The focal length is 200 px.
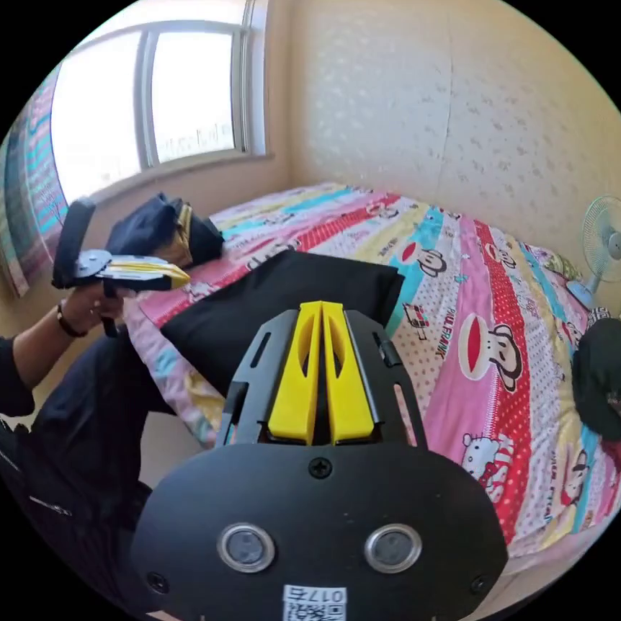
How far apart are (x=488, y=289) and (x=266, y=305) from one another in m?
0.628

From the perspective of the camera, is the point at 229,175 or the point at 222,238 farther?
the point at 229,175

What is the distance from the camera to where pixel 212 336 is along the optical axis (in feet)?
0.981

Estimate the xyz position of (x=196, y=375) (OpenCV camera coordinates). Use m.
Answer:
(-0.183, 0.103, 0.284)

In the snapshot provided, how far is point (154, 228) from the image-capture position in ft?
1.373

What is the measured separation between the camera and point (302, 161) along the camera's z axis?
150.7cm

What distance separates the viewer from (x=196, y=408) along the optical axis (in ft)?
0.824

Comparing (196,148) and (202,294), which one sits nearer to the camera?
(202,294)

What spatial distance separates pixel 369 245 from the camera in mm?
620

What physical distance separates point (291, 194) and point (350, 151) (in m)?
0.642

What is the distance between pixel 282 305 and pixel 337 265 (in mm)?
152

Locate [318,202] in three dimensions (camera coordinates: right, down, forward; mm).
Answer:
(43, -618, 1055)

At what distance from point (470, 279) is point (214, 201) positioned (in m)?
1.541

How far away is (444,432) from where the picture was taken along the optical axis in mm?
210

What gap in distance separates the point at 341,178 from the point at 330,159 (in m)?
0.191

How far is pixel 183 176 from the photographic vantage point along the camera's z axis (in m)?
0.975

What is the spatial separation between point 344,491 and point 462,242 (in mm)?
1044

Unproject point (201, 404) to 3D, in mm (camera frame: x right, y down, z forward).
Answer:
(-161, 136, 253)

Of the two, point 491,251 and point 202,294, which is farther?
point 491,251

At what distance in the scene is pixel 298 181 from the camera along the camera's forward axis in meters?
1.669

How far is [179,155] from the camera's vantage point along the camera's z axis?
3.235 ft

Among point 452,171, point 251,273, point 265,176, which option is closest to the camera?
point 251,273

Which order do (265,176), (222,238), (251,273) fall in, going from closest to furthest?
(251,273)
(222,238)
(265,176)
